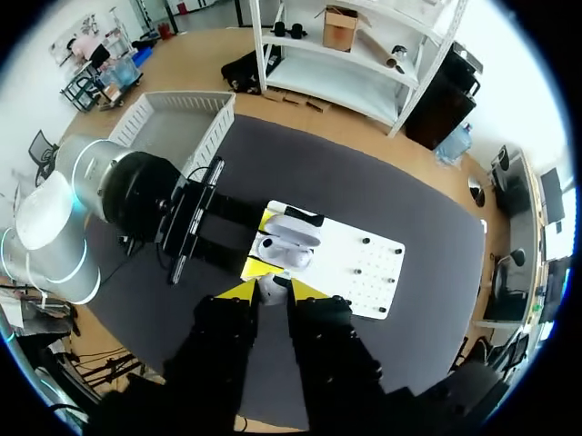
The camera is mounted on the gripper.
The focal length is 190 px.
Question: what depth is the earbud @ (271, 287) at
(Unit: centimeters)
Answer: approximately 10 centimeters

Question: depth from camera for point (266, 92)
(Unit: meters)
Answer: approximately 1.38 meters

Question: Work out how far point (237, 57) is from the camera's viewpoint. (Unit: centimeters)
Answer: approximately 164 centimeters

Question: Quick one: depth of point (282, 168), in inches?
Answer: approximately 15 inches

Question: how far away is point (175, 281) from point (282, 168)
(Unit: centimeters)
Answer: approximately 30 centimeters

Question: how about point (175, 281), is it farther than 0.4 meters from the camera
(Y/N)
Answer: N

